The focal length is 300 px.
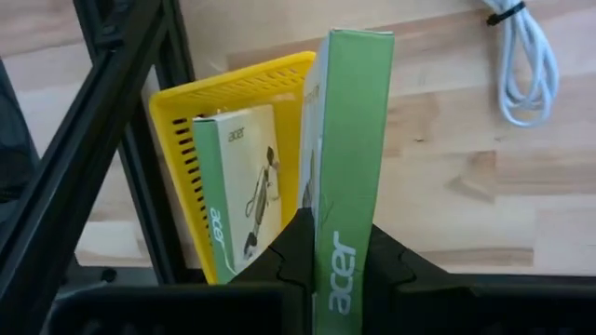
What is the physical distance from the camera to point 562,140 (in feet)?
0.672

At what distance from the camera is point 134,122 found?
0.250 meters

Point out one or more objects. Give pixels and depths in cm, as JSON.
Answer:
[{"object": "green printed box", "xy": [349, 140], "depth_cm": 6.8}, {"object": "yellow basket", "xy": [233, 84], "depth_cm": 19.3}]

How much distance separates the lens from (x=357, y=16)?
0.206 m

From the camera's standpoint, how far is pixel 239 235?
0.191 metres

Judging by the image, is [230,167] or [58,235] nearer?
[58,235]

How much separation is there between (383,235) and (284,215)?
0.174 metres

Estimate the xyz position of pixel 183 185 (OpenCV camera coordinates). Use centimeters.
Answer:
(-8.8, 1.1, 22.8)

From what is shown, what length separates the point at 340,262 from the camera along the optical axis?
0.073m

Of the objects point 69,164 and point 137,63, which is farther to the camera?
point 137,63

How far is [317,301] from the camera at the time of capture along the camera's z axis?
0.247 ft

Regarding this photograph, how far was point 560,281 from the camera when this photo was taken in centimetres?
23.7

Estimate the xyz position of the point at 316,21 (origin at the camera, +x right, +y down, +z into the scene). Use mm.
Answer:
(11, -105, 213)

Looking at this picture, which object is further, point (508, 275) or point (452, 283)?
point (508, 275)

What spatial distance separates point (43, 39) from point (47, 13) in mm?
24

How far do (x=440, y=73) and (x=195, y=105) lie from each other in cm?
17.5

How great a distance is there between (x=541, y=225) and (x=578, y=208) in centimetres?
2.6

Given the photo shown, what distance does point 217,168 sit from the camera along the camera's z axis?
0.172m
